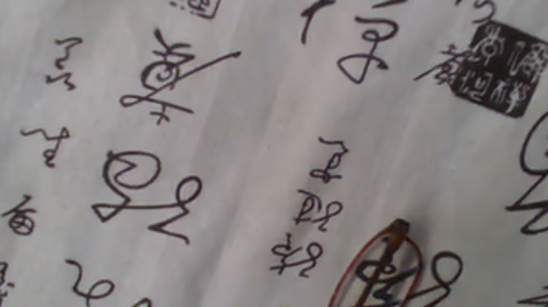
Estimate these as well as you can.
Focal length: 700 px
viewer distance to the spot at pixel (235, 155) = 10.6in
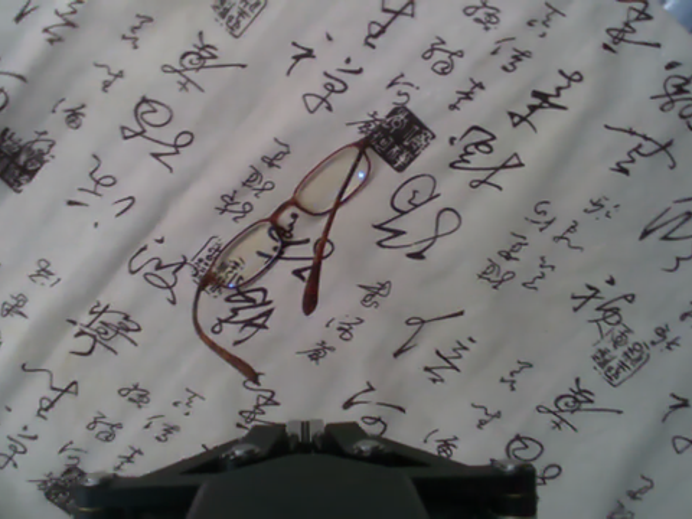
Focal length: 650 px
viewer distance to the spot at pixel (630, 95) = 14.5in
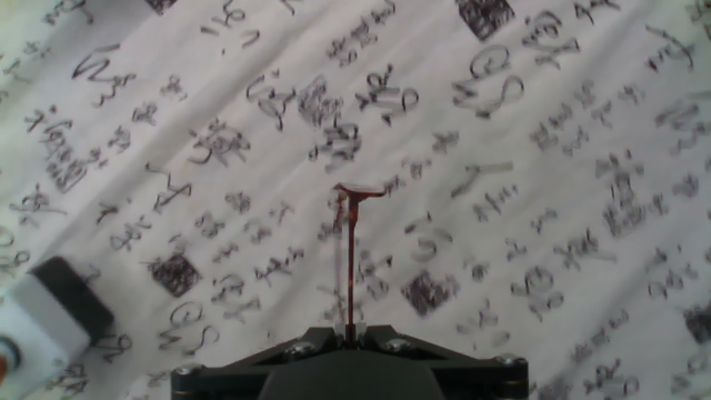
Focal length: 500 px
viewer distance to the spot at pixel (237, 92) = 14.6in
